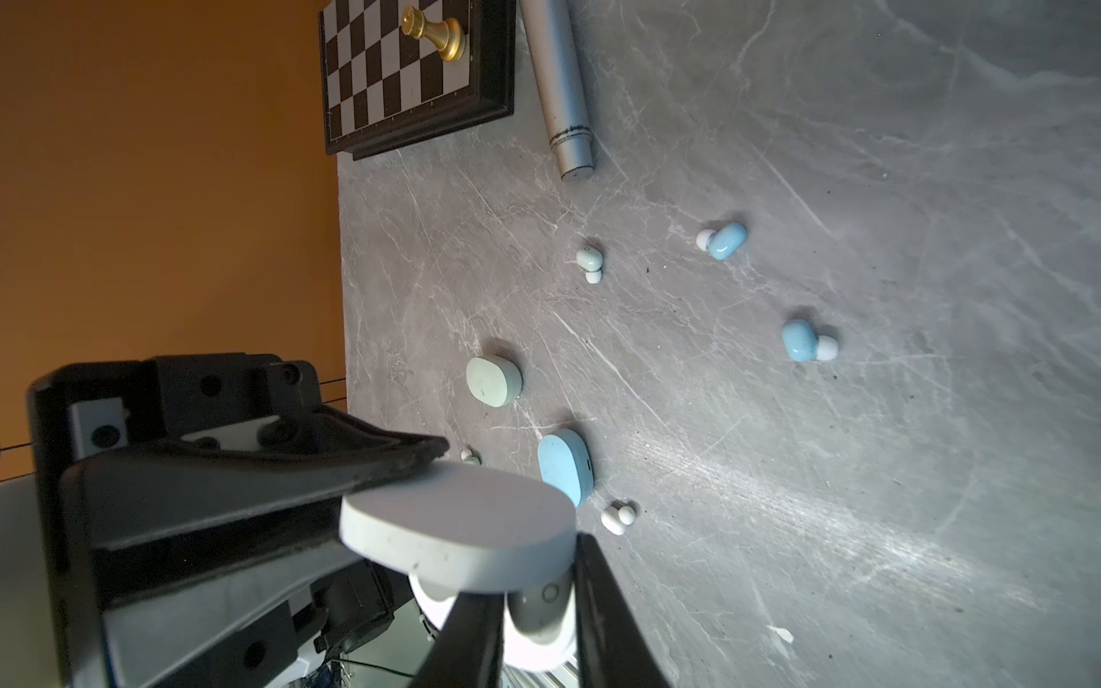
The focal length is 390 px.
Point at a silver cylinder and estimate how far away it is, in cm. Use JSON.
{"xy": [548, 30], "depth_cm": 27.0}
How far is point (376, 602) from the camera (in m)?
0.432
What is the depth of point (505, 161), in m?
0.351
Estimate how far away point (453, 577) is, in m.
0.073
